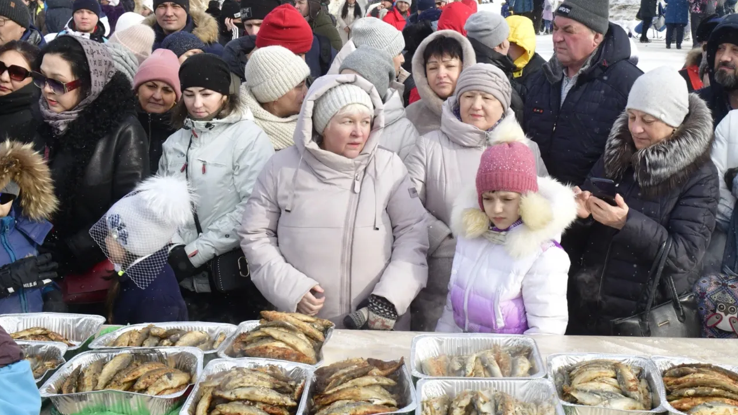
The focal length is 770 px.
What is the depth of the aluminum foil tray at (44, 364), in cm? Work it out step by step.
Edge pixels: (20, 348), (66, 348)
Real span ≈ 17.1 cm
Span in pixels = 66 - 20 = 46 px
Distance from the camera = focal length × real span / span in pixels = 770 × 17.1 / 46 = 286.2 cm
